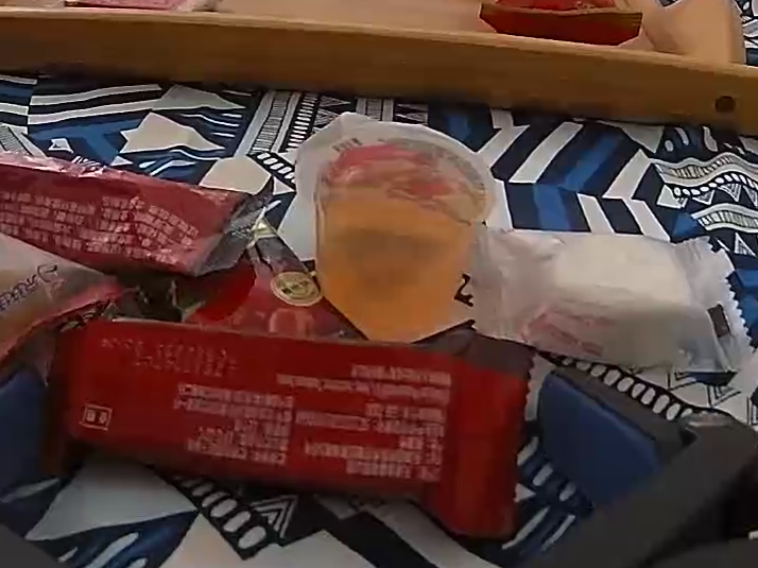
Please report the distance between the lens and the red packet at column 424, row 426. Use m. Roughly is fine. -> 0.13 meters from the camera.
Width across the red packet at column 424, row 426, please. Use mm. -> Just about 26 millimeters.
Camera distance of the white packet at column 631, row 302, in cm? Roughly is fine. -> 16 centimeters or so.
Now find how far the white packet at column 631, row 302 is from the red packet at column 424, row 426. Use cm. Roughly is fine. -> Roughly 6 centimeters in a straight line.
